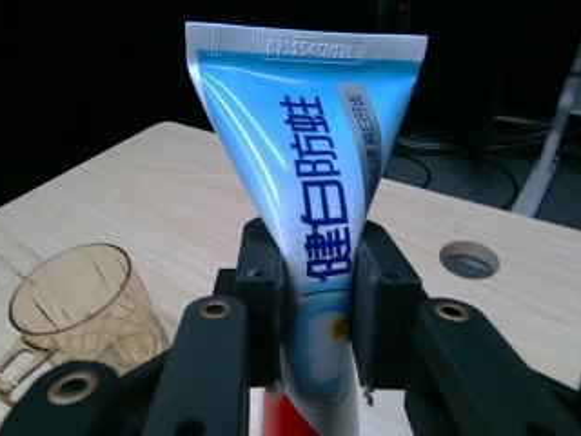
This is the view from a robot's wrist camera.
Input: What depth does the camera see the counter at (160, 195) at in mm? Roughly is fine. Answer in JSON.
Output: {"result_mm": 500}
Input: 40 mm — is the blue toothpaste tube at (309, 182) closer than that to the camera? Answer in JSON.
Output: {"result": false}
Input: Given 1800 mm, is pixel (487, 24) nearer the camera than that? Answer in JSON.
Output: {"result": true}
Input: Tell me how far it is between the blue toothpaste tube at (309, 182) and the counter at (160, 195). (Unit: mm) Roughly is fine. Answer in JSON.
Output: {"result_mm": 450}
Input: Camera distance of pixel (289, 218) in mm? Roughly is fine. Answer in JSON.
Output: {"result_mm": 83}
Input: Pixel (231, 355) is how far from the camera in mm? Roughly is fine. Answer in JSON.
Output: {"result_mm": 57}
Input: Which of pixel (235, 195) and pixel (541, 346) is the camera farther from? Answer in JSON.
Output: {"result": "pixel (235, 195)"}
